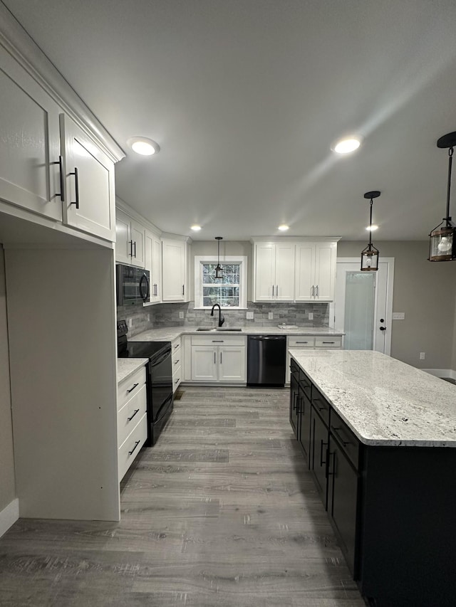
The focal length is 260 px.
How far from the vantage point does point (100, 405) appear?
66.9 inches

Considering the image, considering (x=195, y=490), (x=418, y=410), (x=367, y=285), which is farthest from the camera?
(x=367, y=285)

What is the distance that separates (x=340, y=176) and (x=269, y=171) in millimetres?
568

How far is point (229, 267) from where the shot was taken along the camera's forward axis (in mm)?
4789

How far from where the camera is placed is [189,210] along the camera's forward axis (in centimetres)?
294

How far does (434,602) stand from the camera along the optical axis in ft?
3.85

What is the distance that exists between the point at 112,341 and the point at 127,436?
0.89m

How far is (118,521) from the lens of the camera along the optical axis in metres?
1.74

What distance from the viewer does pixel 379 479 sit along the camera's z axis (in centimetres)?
116

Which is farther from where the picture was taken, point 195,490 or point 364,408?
point 195,490

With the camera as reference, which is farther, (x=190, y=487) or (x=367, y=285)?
(x=367, y=285)

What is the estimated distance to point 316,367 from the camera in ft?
7.27

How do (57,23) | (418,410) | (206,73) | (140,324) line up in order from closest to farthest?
1. (57,23)
2. (206,73)
3. (418,410)
4. (140,324)

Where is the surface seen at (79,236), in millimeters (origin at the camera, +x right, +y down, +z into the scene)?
(-778, -351, 1346)

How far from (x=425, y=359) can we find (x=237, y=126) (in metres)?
5.26

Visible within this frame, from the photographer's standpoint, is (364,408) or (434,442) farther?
(364,408)

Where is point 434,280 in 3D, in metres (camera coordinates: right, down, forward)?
(3.72, -0.42, 4.64)

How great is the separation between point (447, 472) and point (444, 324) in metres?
4.61

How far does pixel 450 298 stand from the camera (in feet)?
15.2

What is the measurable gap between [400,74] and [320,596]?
2.48 meters

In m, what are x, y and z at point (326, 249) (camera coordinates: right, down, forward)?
(1.65, -0.91, 4.30)

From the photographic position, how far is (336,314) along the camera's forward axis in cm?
467

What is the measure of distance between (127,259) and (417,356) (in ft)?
17.0
